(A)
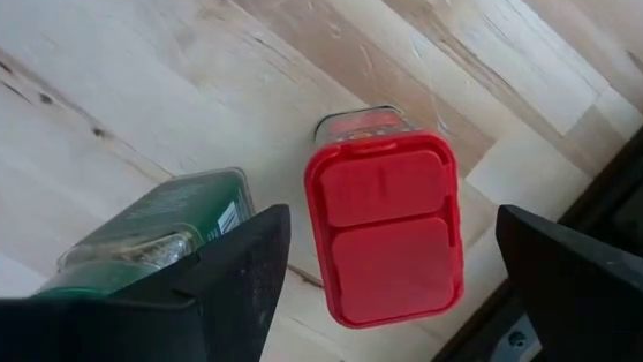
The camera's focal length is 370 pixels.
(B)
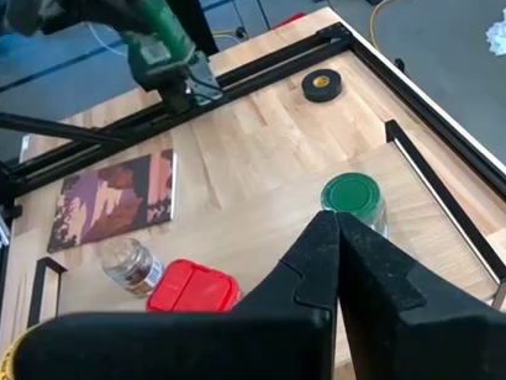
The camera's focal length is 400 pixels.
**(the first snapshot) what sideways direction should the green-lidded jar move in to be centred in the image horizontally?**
right

